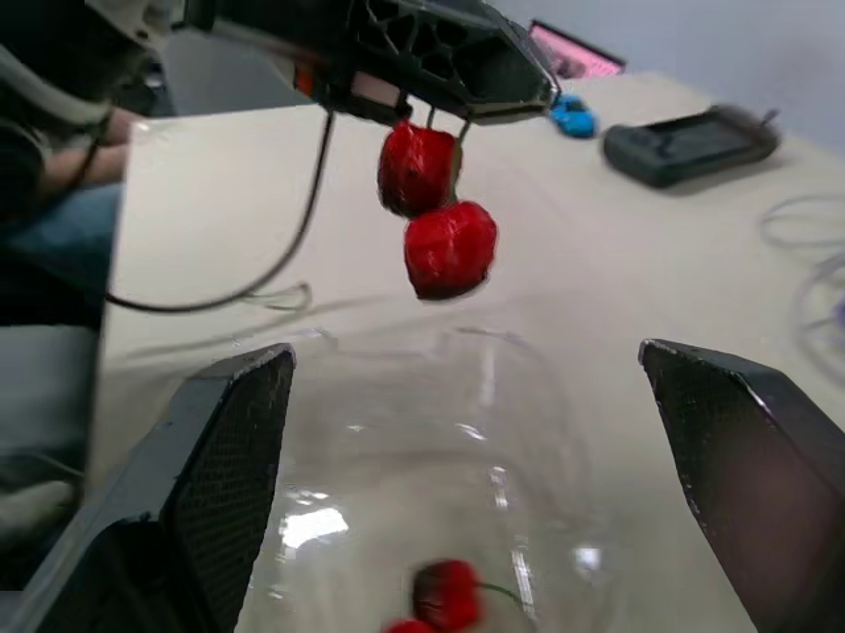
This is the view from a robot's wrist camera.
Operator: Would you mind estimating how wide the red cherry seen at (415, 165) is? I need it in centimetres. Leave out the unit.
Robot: 2.1
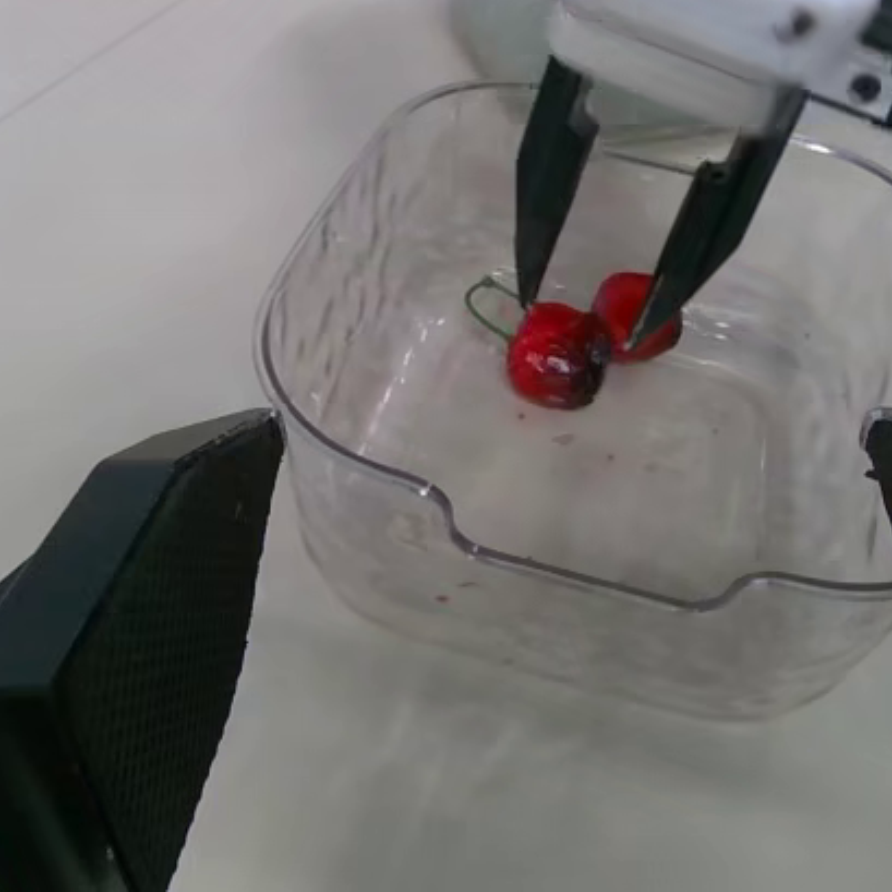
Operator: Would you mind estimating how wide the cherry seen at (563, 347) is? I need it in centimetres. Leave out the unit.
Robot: 2.9
